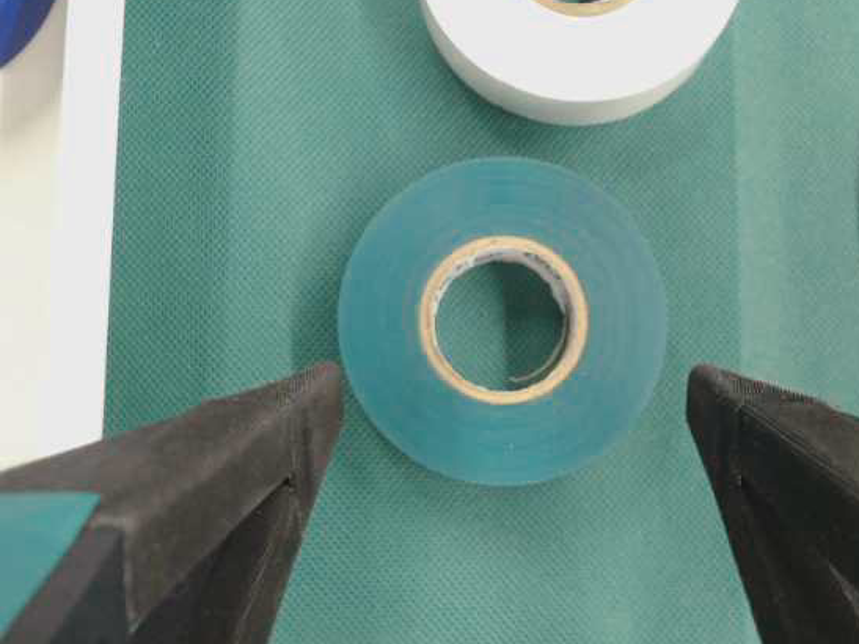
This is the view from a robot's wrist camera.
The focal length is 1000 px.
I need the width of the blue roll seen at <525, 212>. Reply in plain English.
0.07 m, roughly.
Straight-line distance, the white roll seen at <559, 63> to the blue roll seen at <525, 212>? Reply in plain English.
Close to 0.03 m.
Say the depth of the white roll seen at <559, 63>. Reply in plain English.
It's 0.22 m away.
